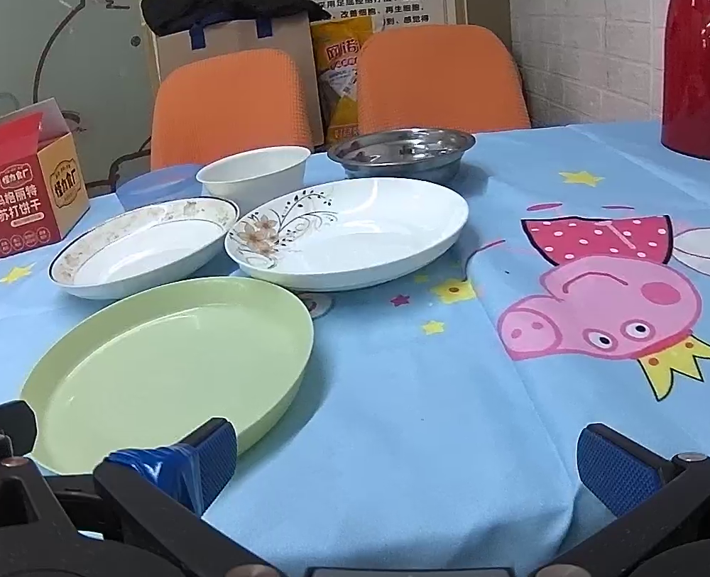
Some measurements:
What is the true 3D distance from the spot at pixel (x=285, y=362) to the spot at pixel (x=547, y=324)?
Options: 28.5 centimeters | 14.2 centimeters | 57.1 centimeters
14.2 centimeters
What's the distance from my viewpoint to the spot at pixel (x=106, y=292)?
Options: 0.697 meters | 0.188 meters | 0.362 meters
0.362 meters
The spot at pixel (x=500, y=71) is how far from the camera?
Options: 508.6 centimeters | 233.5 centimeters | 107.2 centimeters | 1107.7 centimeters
107.2 centimeters
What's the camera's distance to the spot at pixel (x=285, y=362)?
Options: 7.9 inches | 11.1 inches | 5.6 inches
11.1 inches
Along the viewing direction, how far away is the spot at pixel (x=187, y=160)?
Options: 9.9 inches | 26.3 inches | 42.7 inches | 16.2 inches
42.7 inches
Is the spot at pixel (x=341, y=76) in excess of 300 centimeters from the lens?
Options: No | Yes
No
